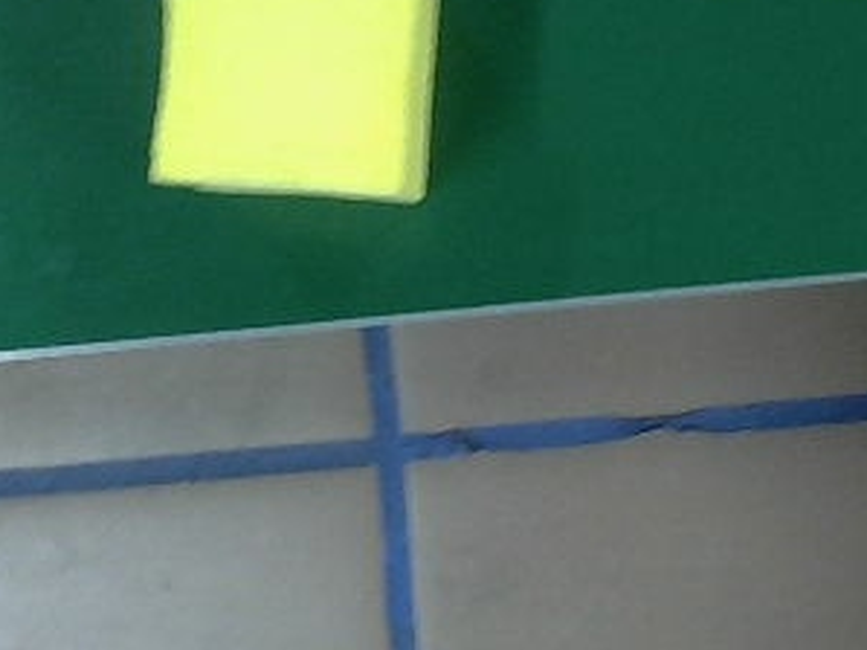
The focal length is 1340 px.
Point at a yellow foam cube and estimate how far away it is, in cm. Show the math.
Pixel: (300, 53)
Endpoints: (163, 56), (432, 71)
Apparent size = √((432 − 163)² + (71 − 56)²) = 269 px
Real size ≈ 7.3 cm
Distance from the camera = focal length × real size ÷ apparent size = 1340 × 7.3 ÷ 269 = 36.4 cm
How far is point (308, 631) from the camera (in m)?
0.491
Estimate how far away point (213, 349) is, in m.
0.482
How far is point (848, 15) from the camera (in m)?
0.369
